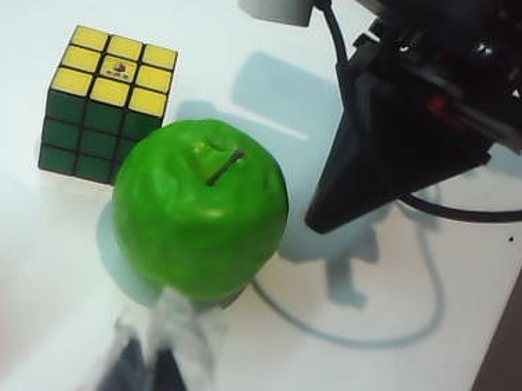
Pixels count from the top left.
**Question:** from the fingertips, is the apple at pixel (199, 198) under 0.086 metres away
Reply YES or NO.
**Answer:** NO

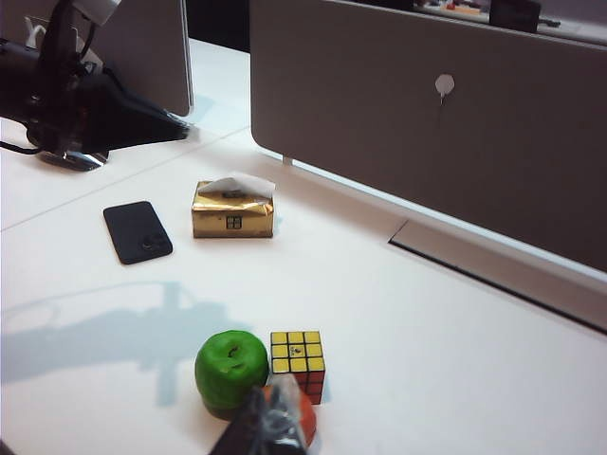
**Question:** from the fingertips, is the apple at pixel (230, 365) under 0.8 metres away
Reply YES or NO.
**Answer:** YES

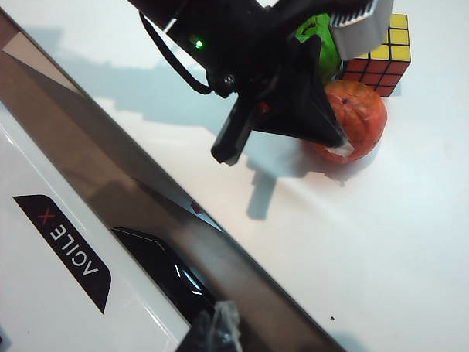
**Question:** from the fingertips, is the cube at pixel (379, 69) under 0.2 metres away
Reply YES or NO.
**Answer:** NO

